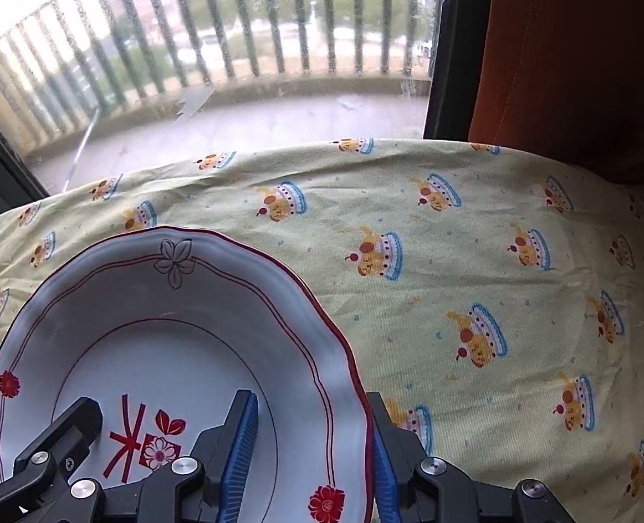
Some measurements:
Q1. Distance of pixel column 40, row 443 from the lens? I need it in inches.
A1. Around 2.9 in

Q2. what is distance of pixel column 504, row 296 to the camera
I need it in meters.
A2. Around 0.202 m

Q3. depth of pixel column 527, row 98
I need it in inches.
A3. Around 10.0 in

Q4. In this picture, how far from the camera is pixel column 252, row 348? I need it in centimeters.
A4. Around 12.0 cm

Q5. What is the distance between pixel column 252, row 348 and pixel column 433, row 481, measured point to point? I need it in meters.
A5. Around 0.078 m

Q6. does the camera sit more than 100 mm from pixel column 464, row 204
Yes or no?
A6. Yes

